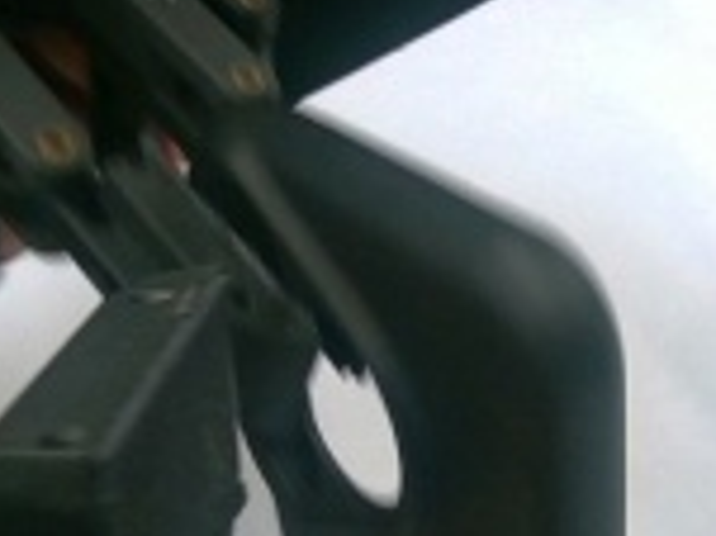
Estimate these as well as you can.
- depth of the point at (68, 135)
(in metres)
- 0.15 metres.
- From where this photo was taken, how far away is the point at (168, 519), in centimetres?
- 9 centimetres.
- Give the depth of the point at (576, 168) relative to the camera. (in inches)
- 16 inches.
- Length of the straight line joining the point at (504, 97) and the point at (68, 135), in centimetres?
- 34 centimetres.
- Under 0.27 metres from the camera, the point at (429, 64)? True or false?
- False.
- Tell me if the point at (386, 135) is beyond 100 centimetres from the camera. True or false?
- False.
